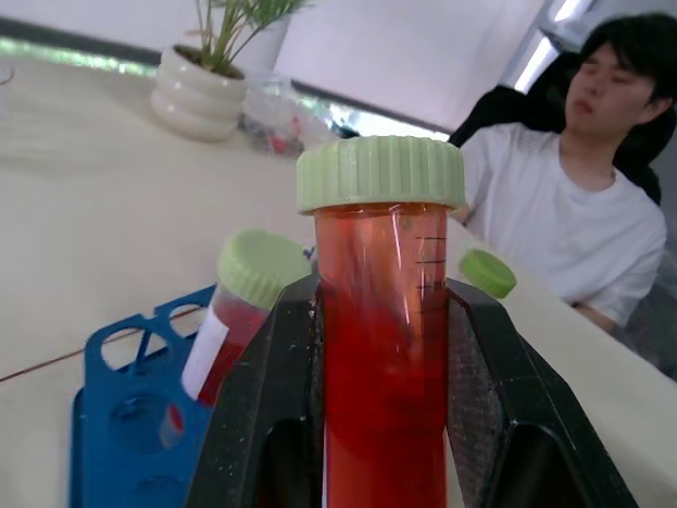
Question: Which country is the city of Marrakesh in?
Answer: Morocco

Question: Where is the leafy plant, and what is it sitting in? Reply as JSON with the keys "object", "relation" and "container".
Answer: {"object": "leafy plant", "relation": "in", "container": "white pot"}

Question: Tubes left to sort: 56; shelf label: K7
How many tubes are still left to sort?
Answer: There are 56 tubes left to sort.

Question: What is the distance between the camera and the spot at pixel <193, 149> in millimeters? No need to be exact.
Answer: Approx. 481 mm.

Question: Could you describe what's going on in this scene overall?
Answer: A black gripper is holding up a clear tube of red liquid with a pale green lid above a light-coloured table. A similar tube leans by a blue rack with round holes, and a potted plant stands further back. A person in a white T-shirt sits on the right beside the table.

Question: Work out how far the spot at pixel <72, 425> is from the camera's viewpoint. (Unit: millimeters) No need to be exact.
Answer: Approx. 192 mm.

Question: distance camera the red tube @ <385, 352>
(Unit: millimeters) No need to be exact.
Answer: Approx. 83 mm.

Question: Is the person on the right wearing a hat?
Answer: No, no hat.

